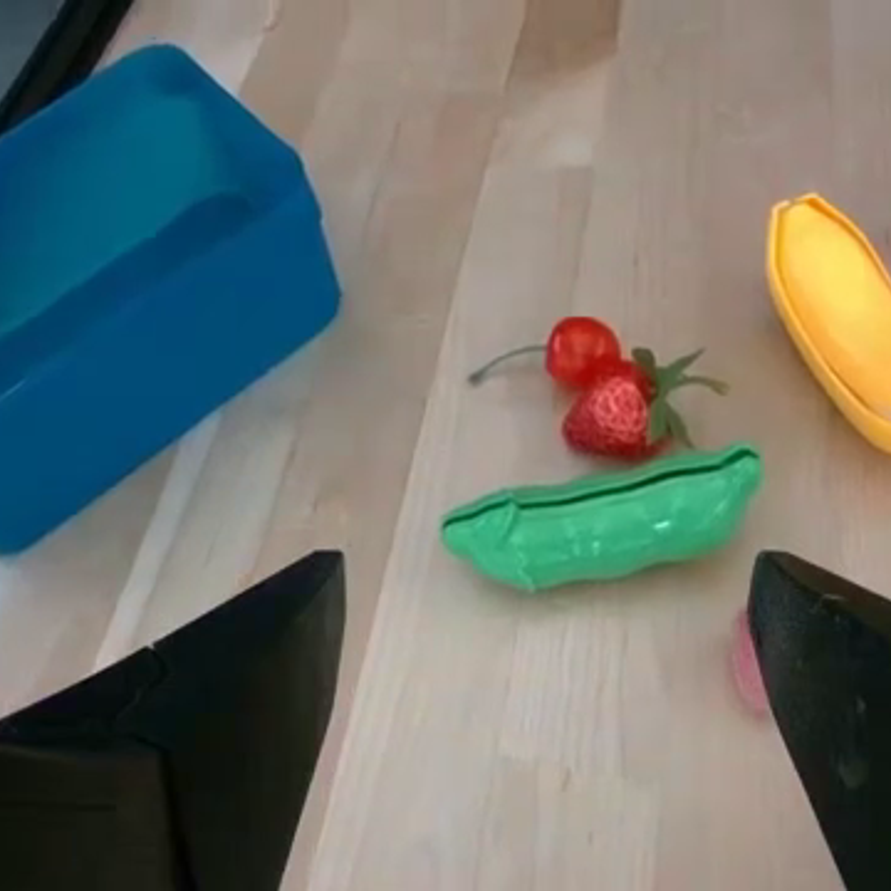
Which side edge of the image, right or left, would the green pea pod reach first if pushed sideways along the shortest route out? right
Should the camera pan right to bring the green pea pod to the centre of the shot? yes
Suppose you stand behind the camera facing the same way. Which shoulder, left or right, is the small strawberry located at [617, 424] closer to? right
